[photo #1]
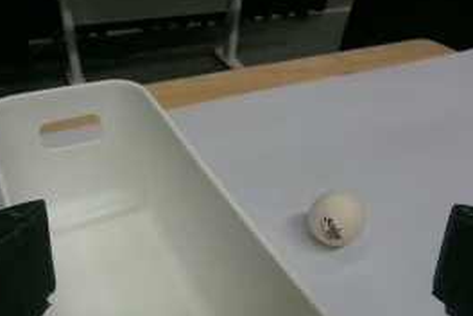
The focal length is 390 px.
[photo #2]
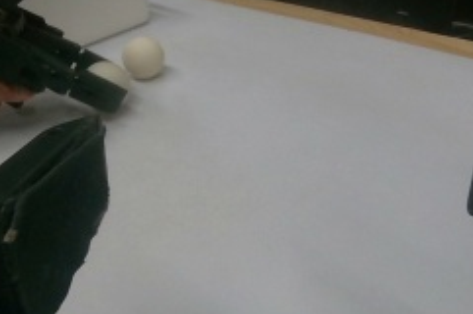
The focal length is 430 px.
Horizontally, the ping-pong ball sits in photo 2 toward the left.
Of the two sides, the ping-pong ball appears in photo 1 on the right.
